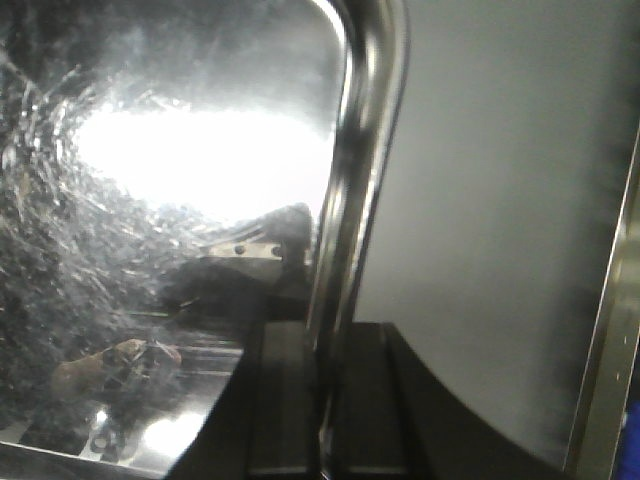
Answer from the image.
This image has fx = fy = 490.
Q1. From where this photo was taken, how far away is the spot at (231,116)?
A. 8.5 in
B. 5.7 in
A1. B.

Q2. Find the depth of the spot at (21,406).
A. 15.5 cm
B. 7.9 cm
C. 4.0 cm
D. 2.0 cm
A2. A.

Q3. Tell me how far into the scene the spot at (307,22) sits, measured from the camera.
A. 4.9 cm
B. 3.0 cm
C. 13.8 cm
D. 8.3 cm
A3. C.

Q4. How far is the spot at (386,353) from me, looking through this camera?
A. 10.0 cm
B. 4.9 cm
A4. A.

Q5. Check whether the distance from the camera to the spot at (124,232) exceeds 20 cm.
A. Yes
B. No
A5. B.

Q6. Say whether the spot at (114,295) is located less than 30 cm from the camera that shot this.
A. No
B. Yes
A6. B.

